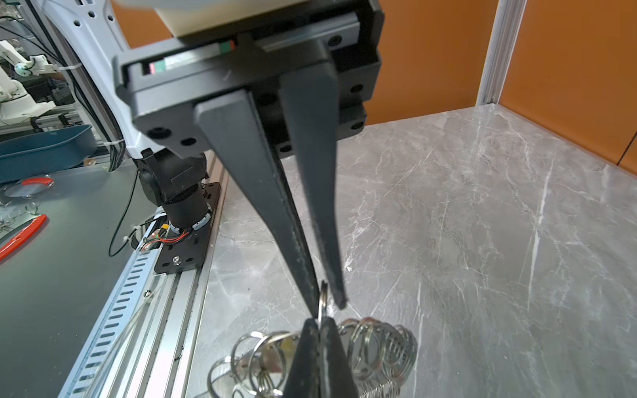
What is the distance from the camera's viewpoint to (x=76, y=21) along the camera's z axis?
28.5 cm

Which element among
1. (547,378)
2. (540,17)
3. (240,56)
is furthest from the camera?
(540,17)

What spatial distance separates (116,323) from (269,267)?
0.200 meters

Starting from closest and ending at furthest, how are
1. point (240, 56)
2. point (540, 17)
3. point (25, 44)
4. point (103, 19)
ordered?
point (240, 56) < point (103, 19) < point (25, 44) < point (540, 17)

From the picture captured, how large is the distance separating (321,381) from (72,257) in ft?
1.832

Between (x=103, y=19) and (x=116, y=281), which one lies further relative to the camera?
(x=116, y=281)

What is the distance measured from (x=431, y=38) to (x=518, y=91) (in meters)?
0.263

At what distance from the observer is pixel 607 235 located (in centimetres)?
36.8

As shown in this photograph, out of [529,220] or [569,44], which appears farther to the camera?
[569,44]

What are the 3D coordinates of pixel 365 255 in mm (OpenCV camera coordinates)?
(67, 74, 388)

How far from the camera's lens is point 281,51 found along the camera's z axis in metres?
0.091

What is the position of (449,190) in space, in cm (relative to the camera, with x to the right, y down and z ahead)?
(23.0, -1.6, 46.9)

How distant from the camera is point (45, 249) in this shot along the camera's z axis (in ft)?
1.540

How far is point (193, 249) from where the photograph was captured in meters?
0.419

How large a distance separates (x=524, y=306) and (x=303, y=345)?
34.1cm

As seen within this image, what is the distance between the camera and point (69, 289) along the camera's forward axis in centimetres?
40.3

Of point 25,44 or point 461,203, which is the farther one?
point 25,44

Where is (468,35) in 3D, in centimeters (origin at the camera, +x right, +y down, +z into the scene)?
(38.7, -39.7, 65.9)

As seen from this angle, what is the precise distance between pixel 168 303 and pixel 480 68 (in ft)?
2.877

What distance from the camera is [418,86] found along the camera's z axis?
71.8 cm

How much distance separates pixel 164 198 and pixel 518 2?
0.855 metres

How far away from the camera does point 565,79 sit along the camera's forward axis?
554 mm

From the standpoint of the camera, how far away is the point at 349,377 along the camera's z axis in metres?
0.071
